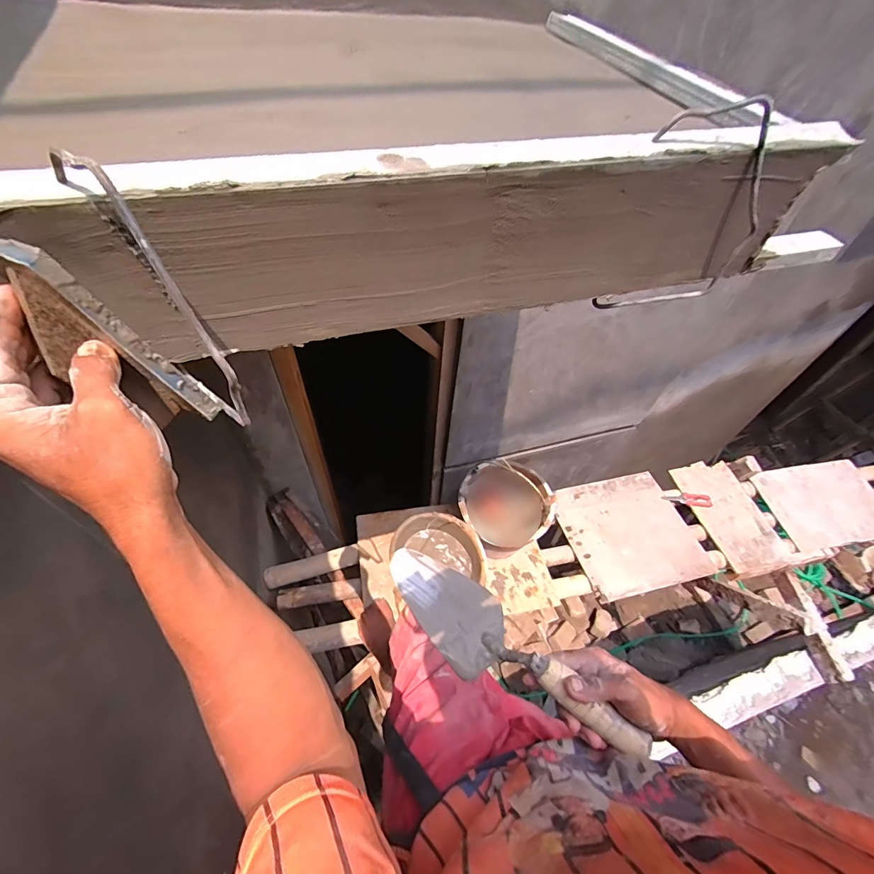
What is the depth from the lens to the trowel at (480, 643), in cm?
42.8
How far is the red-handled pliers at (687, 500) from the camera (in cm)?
148.2
